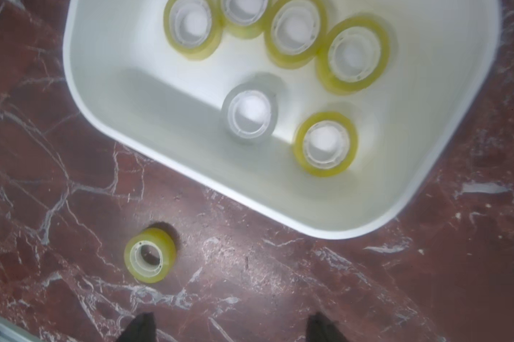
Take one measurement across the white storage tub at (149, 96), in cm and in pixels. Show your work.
Actual size ≈ 24.5 cm
Edge pixels: (78, 106), (469, 106)
Size in pixels = 469 − 78 = 391 px
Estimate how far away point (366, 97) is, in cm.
19.8
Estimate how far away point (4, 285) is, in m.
0.30
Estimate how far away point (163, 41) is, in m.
0.21
